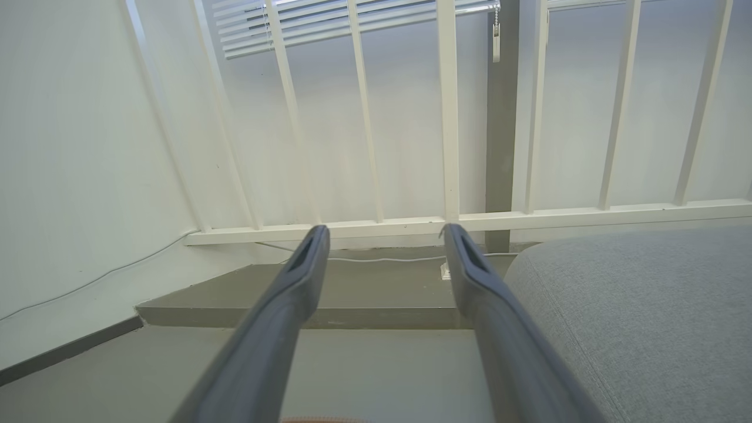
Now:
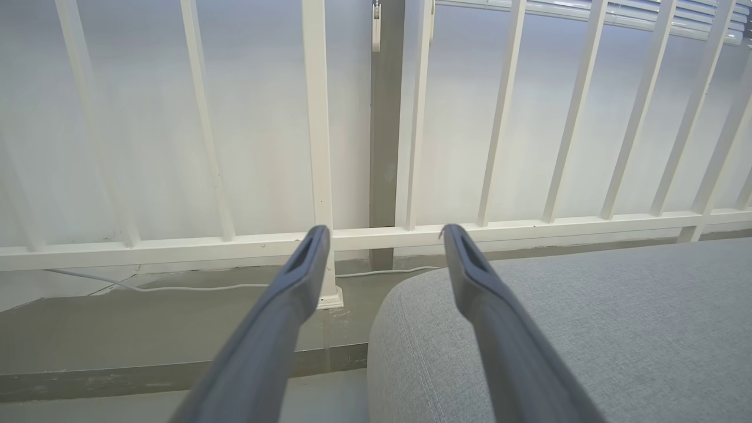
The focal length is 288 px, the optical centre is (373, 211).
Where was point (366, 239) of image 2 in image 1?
[486, 222]
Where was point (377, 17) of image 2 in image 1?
[497, 35]
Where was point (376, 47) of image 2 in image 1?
[496, 58]
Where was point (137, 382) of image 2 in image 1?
[322, 318]
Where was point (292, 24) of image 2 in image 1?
[420, 50]
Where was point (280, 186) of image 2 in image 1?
[409, 182]
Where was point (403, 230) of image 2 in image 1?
[521, 214]
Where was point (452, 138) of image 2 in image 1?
[569, 128]
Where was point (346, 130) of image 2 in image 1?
[464, 131]
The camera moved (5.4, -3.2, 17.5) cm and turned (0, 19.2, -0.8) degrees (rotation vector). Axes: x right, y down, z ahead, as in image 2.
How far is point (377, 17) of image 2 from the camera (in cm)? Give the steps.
Same point in image 1: (497, 35)
Lens distortion: small
Without the rotation = (497, 35) rotated by (0, -19.2, 0.8) degrees = (396, 50)
Shift in y = 50 - 17 = 33 px
Pixels from centre = 50 - 211 = -161 px
Depth = (focal length * move down - pixels from centre * move ahead) / shift = (288 * (-3.2) - (-161) * 17.5) / 33 = (-921.6 - (-2817.5)) / 33 = 1895.9 / 33 = 57.5 cm
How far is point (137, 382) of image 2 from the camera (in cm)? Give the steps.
Same point in image 1: (322, 318)
Lens distortion: too large to triangulate
Depth: about 53.7 cm
